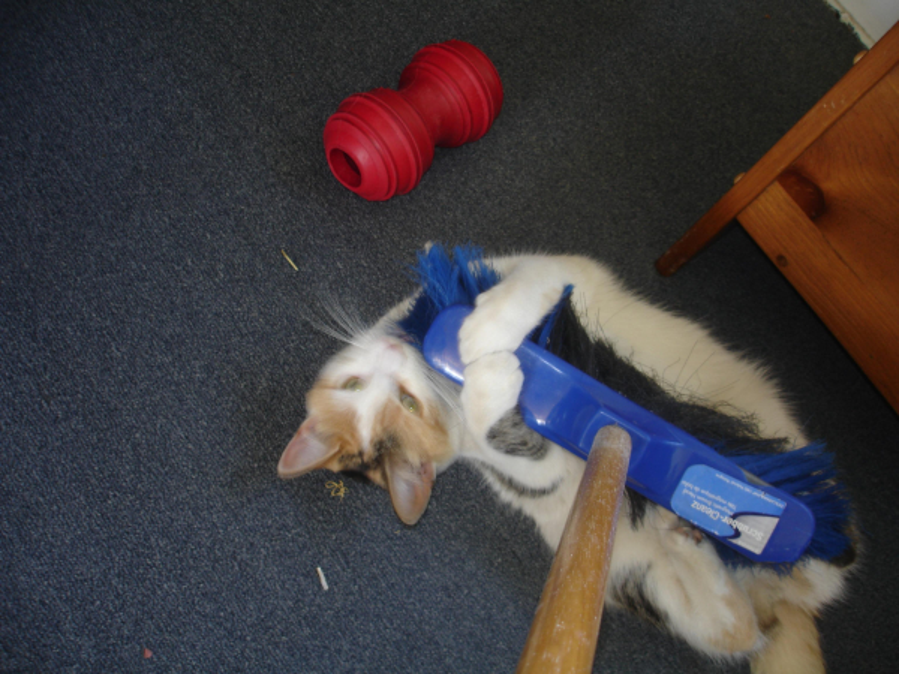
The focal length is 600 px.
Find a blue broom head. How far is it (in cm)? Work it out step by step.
Pixel: (763, 460)
Endpoints: (417, 262), (848, 523)
Size in the image = sqrt((848 - 417)**2 + (523 - 262)**2) = 504 px
Physical size ~ 29.4 cm
Depth = focal length * physical size / size in the image = 600 * 29.4 / 504 = 35.0 cm
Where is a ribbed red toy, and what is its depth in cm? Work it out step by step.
Pixel: (412, 120)
Endpoints: (334, 175), (492, 63)
Size in the image = sqrt((492 - 334)**2 + (175 - 63)**2) = 194 px
Physical size ~ 15.4 cm
Depth = focal length * physical size / size in the image = 600 * 15.4 / 194 = 47.6 cm
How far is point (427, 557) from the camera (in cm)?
49.8
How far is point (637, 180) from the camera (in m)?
0.524
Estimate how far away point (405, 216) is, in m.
0.528
